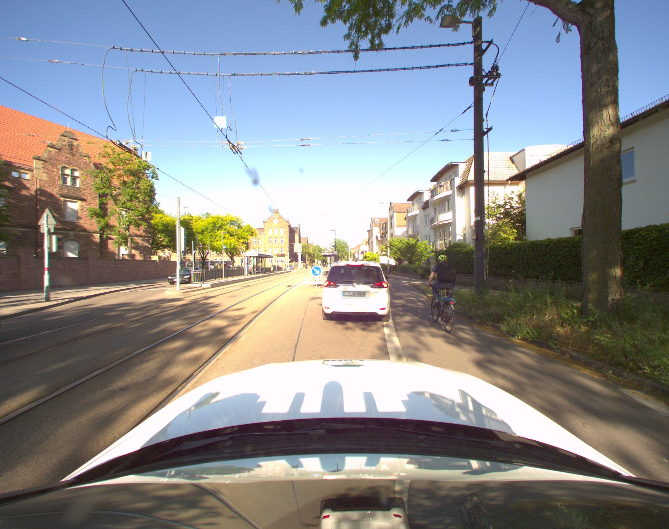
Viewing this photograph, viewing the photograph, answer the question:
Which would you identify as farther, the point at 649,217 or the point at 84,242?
the point at 84,242

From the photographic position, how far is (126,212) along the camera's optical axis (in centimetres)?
3262

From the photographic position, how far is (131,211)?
31.2 meters

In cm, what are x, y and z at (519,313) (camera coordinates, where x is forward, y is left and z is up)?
(549, -405, -105)

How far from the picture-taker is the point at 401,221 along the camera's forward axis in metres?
49.4

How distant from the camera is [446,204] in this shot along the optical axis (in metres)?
26.4

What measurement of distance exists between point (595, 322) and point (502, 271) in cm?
833

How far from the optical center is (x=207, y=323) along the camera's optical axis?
6.95 m

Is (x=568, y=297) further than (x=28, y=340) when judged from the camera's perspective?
No

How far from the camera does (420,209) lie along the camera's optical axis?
34398 millimetres

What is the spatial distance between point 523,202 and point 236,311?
21316mm

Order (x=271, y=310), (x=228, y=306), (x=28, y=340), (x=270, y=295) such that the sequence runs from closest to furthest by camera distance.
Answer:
(x=28, y=340), (x=271, y=310), (x=228, y=306), (x=270, y=295)

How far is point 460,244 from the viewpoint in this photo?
18.8m

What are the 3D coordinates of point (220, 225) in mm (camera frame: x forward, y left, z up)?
(54842, 24235, 8296)

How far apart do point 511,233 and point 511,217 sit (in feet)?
3.83

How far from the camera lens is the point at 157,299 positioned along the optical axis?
40.1 ft

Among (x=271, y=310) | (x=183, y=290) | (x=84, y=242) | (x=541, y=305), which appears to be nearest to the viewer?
(x=541, y=305)

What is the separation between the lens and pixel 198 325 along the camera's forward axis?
22.2ft

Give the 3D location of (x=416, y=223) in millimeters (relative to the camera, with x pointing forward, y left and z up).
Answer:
(35803, -11732, 5668)

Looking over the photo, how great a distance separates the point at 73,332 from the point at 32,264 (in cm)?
1588

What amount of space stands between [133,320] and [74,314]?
2910 mm

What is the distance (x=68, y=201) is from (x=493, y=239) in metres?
45.6

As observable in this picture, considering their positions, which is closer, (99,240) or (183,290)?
(183,290)
